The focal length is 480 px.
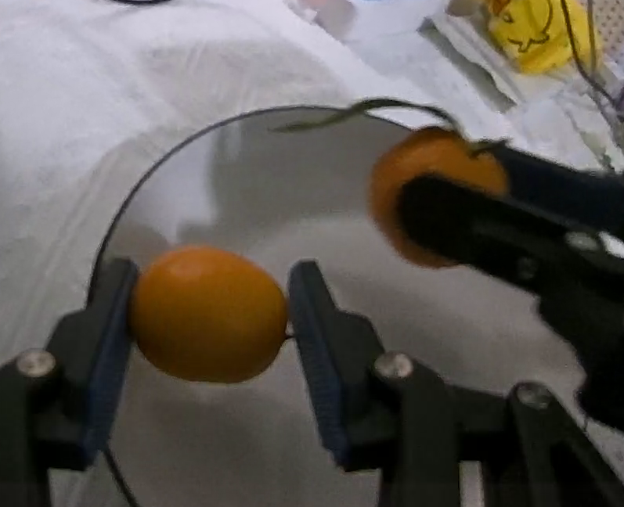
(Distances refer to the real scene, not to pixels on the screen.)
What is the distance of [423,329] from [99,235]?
4.70 inches

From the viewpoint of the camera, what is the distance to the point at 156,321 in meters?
0.098

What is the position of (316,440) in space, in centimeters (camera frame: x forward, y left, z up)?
(14.0, -0.4, -5.7)

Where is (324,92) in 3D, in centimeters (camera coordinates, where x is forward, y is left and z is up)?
(23.3, -0.8, 8.0)

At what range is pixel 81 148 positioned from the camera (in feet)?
0.530

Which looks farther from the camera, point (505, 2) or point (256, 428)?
point (505, 2)

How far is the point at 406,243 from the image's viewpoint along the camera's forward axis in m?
0.132

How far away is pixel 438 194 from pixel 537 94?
0.229 meters

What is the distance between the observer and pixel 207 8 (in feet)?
0.777

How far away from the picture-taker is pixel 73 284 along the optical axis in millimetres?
137

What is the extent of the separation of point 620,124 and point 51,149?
41.7 cm

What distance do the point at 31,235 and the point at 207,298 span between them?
3.15 inches

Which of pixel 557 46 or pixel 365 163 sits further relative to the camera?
pixel 557 46

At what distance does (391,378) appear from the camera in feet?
0.276

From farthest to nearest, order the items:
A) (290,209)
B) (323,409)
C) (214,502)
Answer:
(290,209), (214,502), (323,409)

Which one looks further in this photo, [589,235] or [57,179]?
[57,179]

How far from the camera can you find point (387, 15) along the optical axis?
10.67 inches

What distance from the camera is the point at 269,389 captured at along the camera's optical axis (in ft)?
0.465

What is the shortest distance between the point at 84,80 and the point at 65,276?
94mm

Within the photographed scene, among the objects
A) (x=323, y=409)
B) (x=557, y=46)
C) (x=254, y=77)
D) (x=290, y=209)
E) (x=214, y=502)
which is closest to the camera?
(x=323, y=409)

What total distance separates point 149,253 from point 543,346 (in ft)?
0.505

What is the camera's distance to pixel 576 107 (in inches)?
13.17

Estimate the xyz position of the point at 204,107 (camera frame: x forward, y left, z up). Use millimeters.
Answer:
(197, 46, 63)
